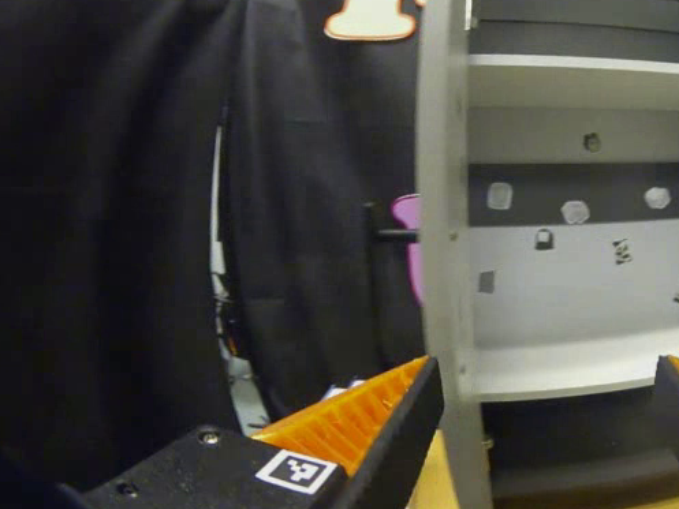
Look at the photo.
cabinet in view:
YES
